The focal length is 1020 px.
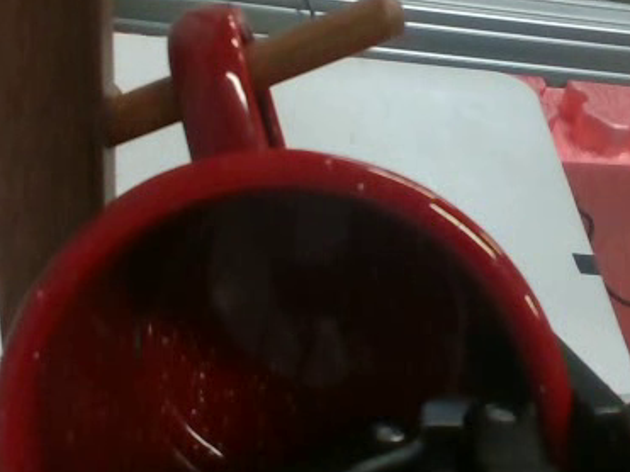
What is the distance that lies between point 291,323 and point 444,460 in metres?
0.061

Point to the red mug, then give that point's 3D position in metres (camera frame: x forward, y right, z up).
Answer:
(233, 386), at (0.196, -0.015, -0.028)

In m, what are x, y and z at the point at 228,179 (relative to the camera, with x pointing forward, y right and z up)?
(0.148, -0.012, 0.008)

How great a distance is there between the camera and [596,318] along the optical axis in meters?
0.579

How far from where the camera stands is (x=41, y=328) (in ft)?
0.497

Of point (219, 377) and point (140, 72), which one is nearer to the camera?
point (219, 377)

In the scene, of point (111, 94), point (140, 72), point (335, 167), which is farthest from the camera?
point (140, 72)

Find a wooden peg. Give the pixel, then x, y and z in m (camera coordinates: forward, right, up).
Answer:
(318, 44), at (0.183, 0.001, 0.034)

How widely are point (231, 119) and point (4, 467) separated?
0.063m

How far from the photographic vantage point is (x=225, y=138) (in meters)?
0.167

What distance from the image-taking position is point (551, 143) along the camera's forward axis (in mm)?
710

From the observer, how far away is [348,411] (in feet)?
0.648

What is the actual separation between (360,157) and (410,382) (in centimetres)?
48.4

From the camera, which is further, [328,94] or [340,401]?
[328,94]

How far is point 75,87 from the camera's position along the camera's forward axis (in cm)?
18.3

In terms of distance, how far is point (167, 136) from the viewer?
0.665 metres

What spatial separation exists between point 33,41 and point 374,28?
0.059 m

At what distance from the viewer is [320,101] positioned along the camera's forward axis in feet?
2.347

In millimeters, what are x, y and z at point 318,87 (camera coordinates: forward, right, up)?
(728, 2, 106)
